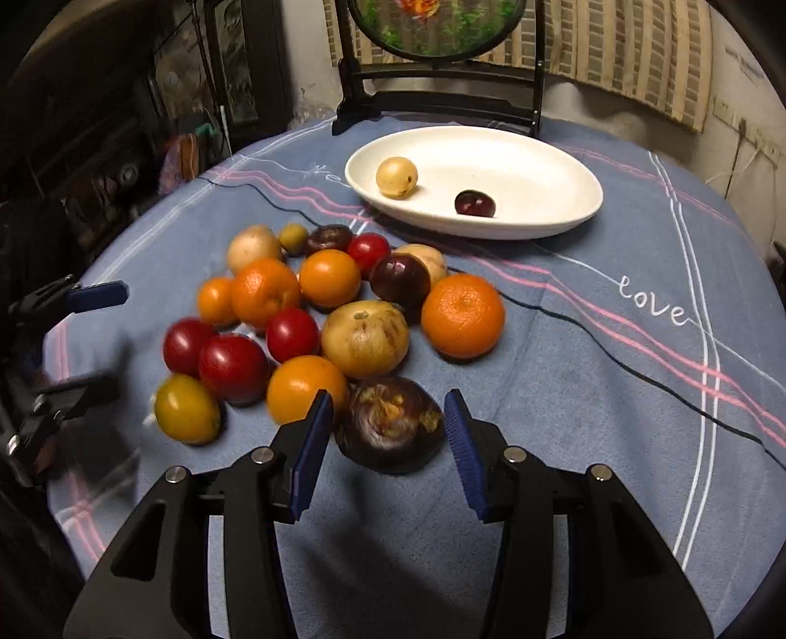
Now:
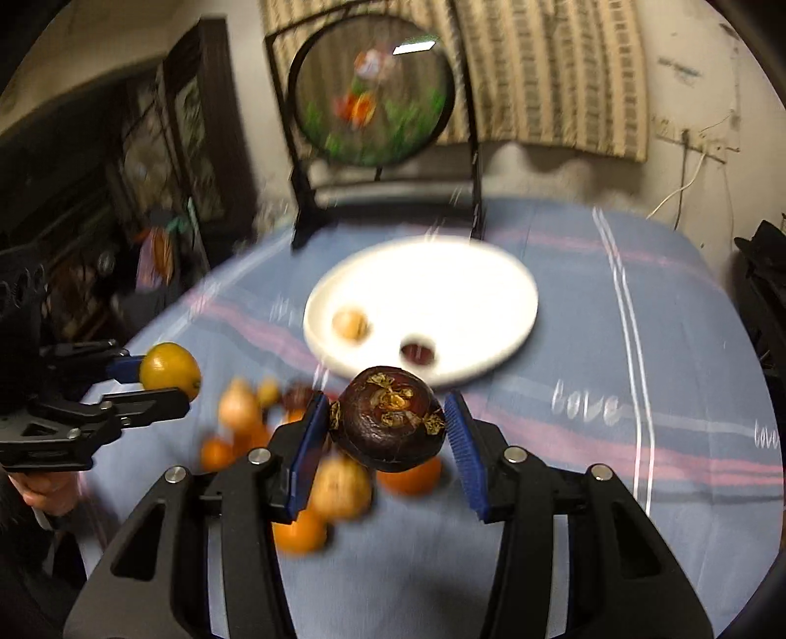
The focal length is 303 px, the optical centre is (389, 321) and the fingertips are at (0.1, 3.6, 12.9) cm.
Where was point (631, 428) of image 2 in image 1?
[697, 344]
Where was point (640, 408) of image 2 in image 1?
[703, 327]
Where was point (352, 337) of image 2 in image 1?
[398, 193]
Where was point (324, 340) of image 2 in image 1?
[367, 188]
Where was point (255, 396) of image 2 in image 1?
[276, 238]
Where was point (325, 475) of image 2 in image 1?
[347, 314]
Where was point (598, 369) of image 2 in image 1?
[661, 279]
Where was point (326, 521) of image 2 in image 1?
[344, 375]
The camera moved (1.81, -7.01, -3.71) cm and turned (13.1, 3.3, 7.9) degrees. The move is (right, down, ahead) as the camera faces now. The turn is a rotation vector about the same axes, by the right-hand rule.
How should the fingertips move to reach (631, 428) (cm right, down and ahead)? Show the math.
In image 1: (697, 344)
Lens distortion: too large to triangulate
Depth ≈ 17.5 cm
Right of the camera ≈ 19.8 cm
Down from the camera ≈ 8.8 cm
Offset = (right, down, depth) − fingertips = (19.8, 8.8, 17.5) − (0.1, 3.6, 12.9) = (19.7, 5.2, 4.6) cm
Between the fingers? no
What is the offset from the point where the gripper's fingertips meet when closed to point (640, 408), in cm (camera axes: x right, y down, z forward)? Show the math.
In image 1: (703, 327)
Lens distortion: too large to triangulate
Depth ≈ 18.5 cm
Right of the camera ≈ 21.7 cm
Down from the camera ≈ 7.5 cm
Offset = (right, down, depth) − fingertips = (21.7, 7.5, 18.5) − (0.1, 3.6, 12.9) = (21.6, 3.9, 5.6) cm
Between the fingers? no
